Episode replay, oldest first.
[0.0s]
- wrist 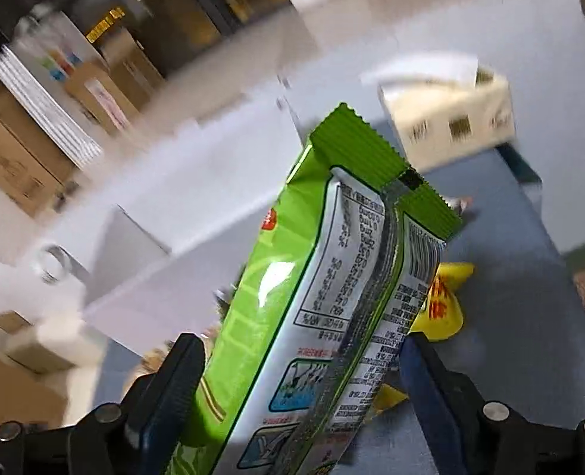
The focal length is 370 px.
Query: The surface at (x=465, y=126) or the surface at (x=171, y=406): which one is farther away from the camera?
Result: surface at (x=465, y=126)
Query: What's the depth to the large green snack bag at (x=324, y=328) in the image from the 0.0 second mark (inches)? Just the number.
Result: 3.5
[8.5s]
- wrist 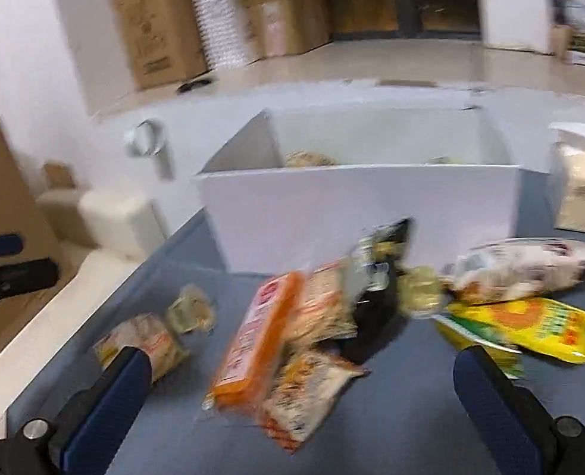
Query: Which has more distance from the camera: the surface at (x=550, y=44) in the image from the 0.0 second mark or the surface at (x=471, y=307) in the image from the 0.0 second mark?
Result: surface at (x=550, y=44) in the image from the 0.0 second mark
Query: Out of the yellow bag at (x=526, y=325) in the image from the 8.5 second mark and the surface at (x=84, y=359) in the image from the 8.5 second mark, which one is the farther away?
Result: surface at (x=84, y=359) in the image from the 8.5 second mark
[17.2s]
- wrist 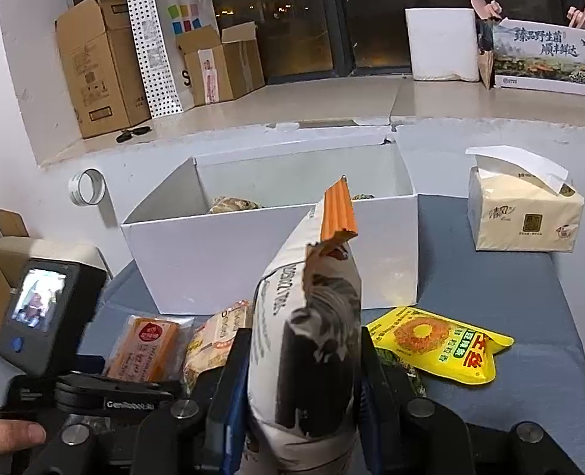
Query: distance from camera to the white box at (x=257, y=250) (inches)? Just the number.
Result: 13.0
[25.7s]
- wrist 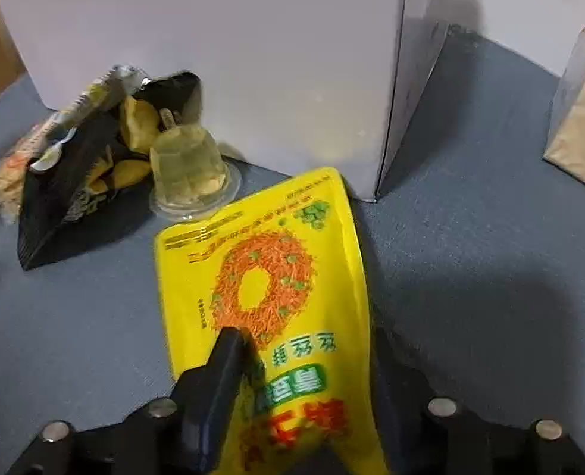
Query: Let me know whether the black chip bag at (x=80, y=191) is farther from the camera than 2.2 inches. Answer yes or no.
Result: Yes
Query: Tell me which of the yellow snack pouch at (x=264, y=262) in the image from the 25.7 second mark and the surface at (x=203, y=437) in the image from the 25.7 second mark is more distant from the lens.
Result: yellow snack pouch at (x=264, y=262) in the image from the 25.7 second mark
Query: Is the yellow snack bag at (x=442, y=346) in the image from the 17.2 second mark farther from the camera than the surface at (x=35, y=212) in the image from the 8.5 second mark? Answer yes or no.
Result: No
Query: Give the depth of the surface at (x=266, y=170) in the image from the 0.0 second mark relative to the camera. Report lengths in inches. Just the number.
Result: 19.1
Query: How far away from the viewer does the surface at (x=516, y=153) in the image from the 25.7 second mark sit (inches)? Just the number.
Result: 7.4
